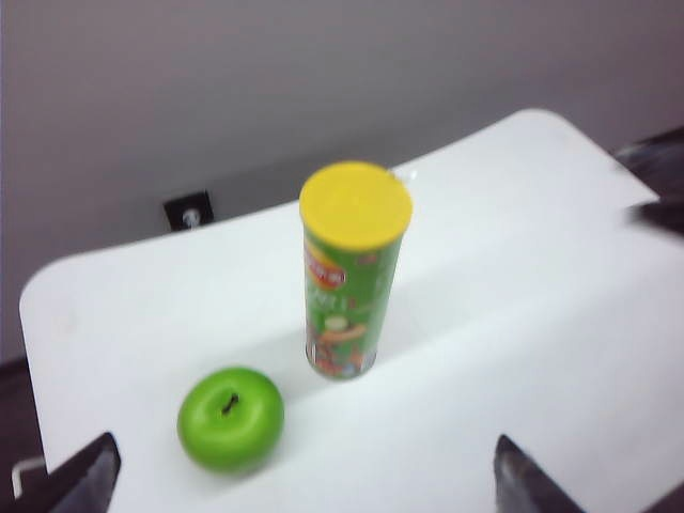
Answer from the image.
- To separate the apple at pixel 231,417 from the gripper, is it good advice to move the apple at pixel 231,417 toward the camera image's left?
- Yes
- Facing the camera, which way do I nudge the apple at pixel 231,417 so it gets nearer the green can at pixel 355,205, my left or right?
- Left
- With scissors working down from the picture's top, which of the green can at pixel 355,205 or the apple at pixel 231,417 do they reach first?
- The green can
